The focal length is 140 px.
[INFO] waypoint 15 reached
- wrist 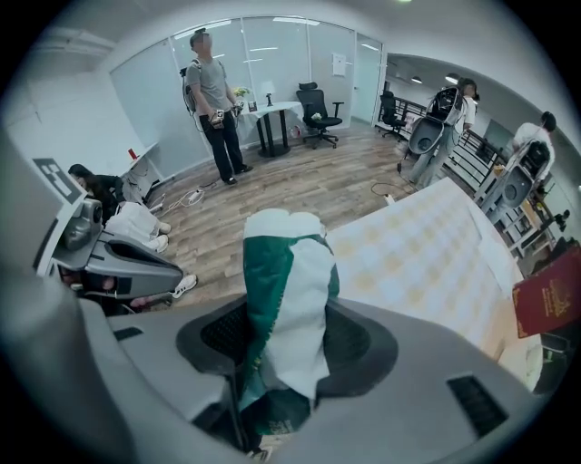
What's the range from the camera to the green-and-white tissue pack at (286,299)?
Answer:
7.9cm
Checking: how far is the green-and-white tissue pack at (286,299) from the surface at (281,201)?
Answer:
136.7cm
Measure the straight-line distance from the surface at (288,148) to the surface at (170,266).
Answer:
241.1cm
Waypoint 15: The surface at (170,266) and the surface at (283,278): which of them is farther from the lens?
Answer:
the surface at (170,266)
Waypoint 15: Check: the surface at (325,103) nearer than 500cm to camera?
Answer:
yes
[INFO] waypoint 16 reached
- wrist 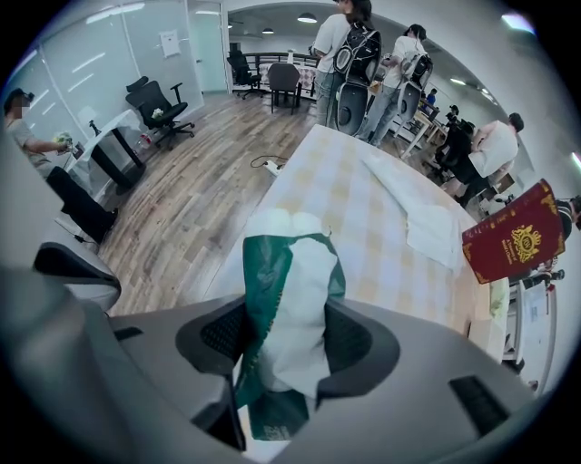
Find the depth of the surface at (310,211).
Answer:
19.8cm
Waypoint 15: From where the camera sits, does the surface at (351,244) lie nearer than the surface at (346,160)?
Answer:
yes
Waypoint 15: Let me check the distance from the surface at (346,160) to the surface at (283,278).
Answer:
222.1cm
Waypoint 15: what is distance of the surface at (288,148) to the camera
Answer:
210.5cm
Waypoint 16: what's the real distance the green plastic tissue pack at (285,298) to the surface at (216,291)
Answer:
10.6cm
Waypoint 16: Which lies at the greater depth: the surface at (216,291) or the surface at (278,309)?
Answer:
the surface at (216,291)
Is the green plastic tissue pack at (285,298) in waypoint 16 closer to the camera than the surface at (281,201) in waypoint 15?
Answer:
yes
